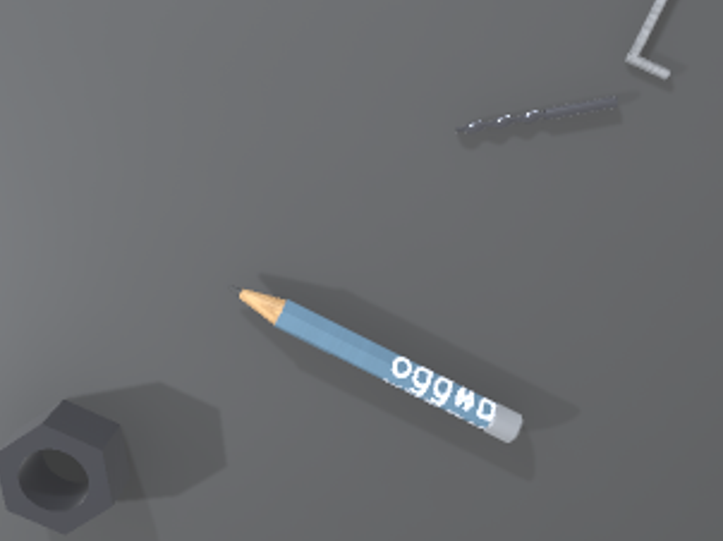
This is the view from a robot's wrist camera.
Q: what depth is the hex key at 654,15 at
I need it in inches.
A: That's 10.4 in.
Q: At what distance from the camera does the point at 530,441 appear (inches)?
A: Around 12.2 in.
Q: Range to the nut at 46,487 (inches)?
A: 12.4 in, roughly.
